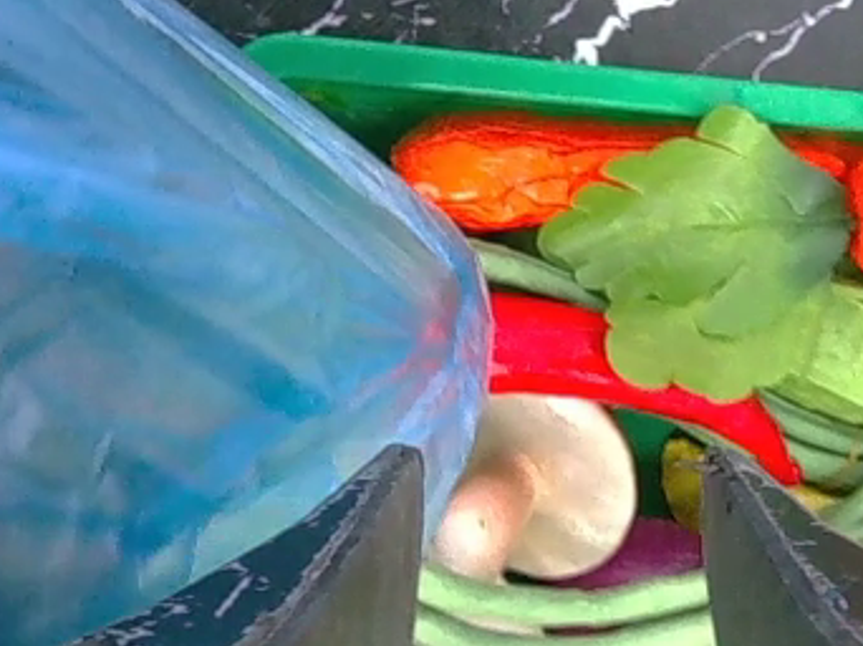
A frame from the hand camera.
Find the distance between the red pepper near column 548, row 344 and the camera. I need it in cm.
29.4 cm.
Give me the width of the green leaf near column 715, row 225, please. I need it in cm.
6.6 cm.
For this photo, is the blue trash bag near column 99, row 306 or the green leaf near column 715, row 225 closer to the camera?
The blue trash bag.
